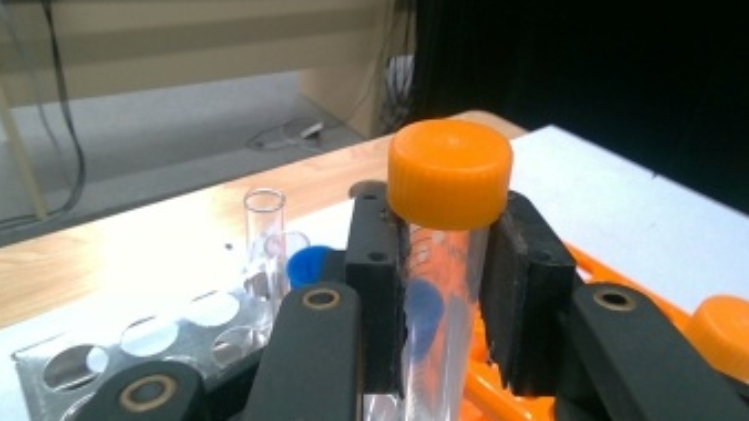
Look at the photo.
Need depth of the orange cap from the camera. Use cm.
The camera is 7.7 cm from the orange cap.
In the real world, how wide is the orange cap? Use cm.
Close to 2.1 cm.
